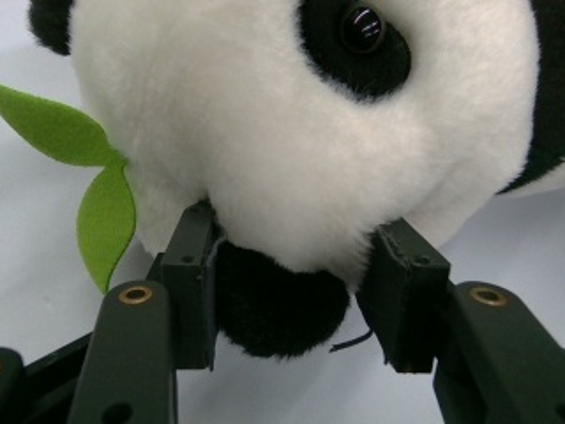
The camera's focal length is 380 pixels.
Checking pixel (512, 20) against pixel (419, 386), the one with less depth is pixel (512, 20).
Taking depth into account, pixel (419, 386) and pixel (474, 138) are 10.0 centimetres apart.
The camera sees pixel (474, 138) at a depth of 9.2 centimetres.
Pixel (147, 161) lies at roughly 9.1 centimetres from the camera.
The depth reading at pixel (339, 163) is 8.5 centimetres.
